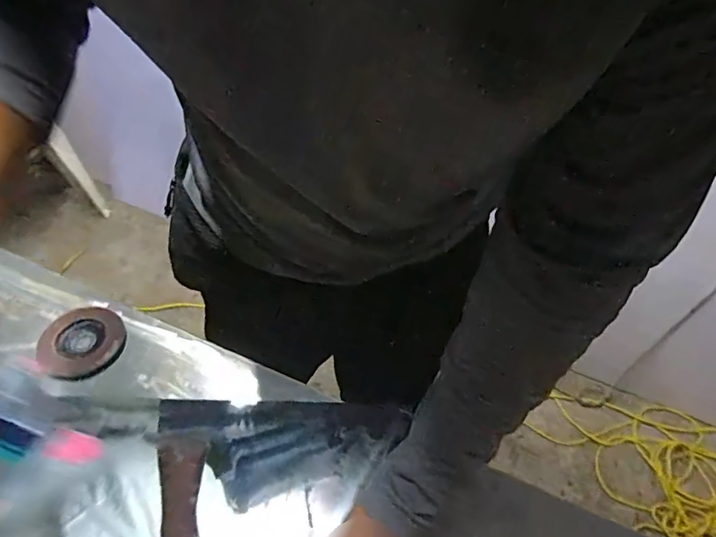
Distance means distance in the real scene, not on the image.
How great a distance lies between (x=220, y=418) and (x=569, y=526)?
35.5 centimetres

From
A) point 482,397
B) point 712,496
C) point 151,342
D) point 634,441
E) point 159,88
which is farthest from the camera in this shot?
point 159,88

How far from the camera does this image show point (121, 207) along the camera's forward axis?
1835 mm

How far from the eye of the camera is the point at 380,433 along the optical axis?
488 millimetres

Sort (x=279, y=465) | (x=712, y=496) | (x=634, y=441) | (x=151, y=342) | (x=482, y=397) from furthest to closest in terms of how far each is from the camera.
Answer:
(x=634, y=441) → (x=712, y=496) → (x=151, y=342) → (x=279, y=465) → (x=482, y=397)

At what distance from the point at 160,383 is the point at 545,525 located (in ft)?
1.45

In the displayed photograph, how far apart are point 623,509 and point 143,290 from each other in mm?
1482

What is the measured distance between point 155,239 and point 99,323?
3.901ft

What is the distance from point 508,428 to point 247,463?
0.777 feet

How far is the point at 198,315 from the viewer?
1.62 meters

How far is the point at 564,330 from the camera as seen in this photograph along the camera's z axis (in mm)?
370

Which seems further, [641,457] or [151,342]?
[641,457]

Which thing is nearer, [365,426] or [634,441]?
[365,426]

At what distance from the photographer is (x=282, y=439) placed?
19.08 inches

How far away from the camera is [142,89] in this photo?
1.48m

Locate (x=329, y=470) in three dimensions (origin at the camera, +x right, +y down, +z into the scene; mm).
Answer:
(-26, 185, 469)

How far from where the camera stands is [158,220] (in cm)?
179.8

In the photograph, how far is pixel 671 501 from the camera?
1.22m

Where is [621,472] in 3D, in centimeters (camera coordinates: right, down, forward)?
(66.8, 51.7, 129.8)

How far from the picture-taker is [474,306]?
41.9 cm

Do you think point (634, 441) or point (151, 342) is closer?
point (151, 342)

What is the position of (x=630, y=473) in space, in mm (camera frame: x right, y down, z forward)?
(688, 518, 1294)

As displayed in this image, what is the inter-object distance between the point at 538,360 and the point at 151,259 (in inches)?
61.33
